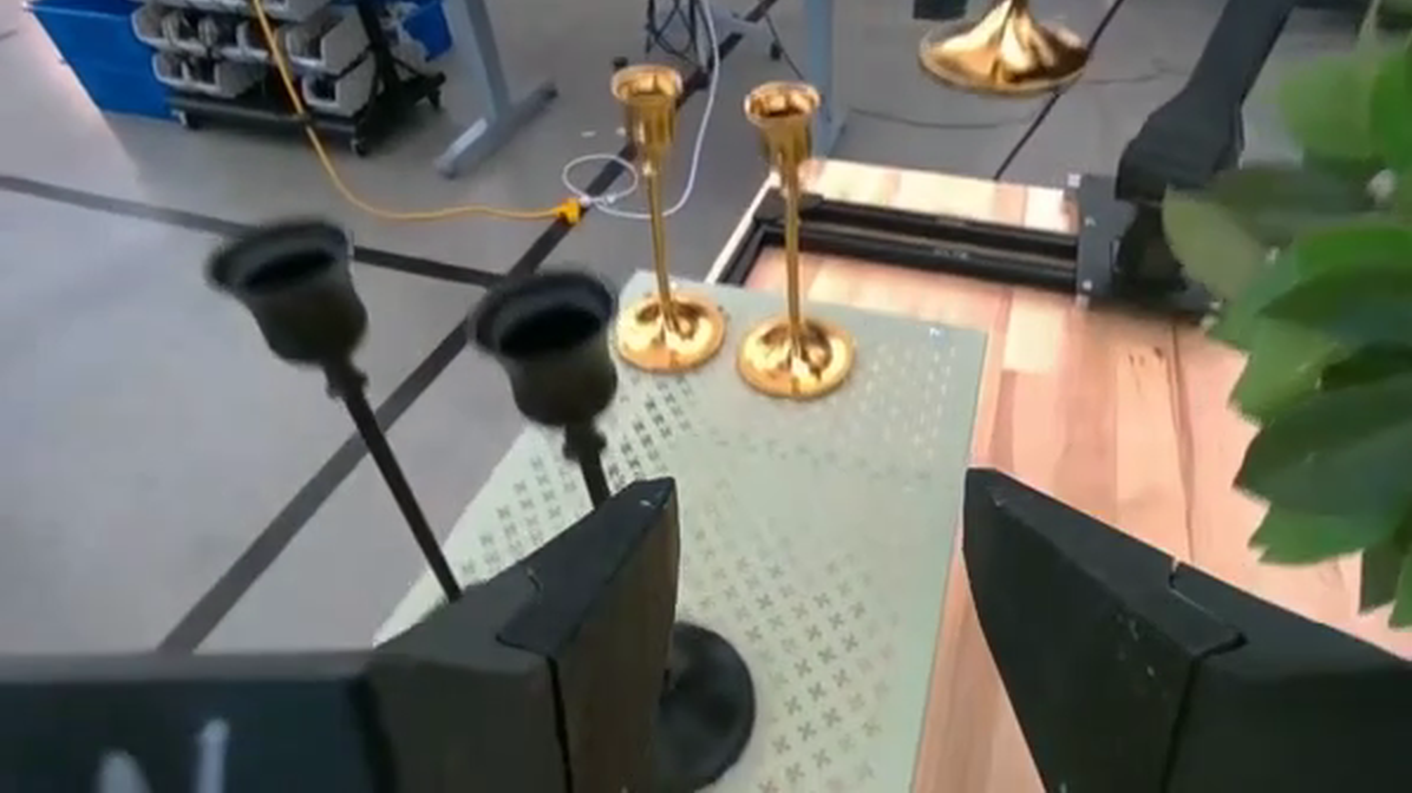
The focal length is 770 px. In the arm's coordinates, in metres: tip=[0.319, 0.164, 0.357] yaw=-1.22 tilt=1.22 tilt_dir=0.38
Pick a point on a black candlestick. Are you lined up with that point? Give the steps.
Black candlestick: pixel (282, 270)
Where the gripper would land if lowered straight down: below the picture
Offset right in the picture ≈ -0.123 m
Offset up in the picture ≈ 0.080 m
Picture right, in the arm's axes = (cos(yaw), sin(yaw)) = (cos(-1.22), sin(-1.22)) = (0.344, -0.939)
Picture up, in the arm's axes = (-sin(yaw), cos(yaw)) = (0.939, 0.344)
Move = offset right × picture right + offset up × picture up = -0.123 × (0.344, -0.939) + 0.080 × (0.939, 0.344) = (0.033, 0.143) m
Goal = tip + move = (0.319, 0.164) + (0.033, 0.143) = (0.352, 0.307) m
Length of the move = √(0.033² + 0.143²) = 0.147 m
Lined up (within 0.02 m)? 0.147 ≥ 0.02, so no
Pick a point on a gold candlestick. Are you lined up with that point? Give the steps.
Gold candlestick: pixel (794, 359)
Where the gripper would land if lowered straight down: below the picture
Offset right in the picture ≈ -0.004 m
Offset up in the picture ≈ 0.259 m
Picture right, in the arm's axes = (cos(yaw), sin(yaw)) = (cos(-1.22), sin(-1.22)) = (0.344, -0.939)
Picture up, in the arm's axes = (-sin(yaw), cos(yaw)) = (0.939, 0.344)
Move = offset right × picture right + offset up × picture up = -0.004 × (0.344, -0.939) + 0.259 × (0.939, 0.344) = (0.242, 0.093) m
Goal = tip + move = (0.319, 0.164) + (0.242, 0.093) = (0.561, 0.257) m
Length of the move = √(0.242² + 0.093²) = 0.259 m
Lined up (within 0.02 m)? 0.259 ≥ 0.02, so no
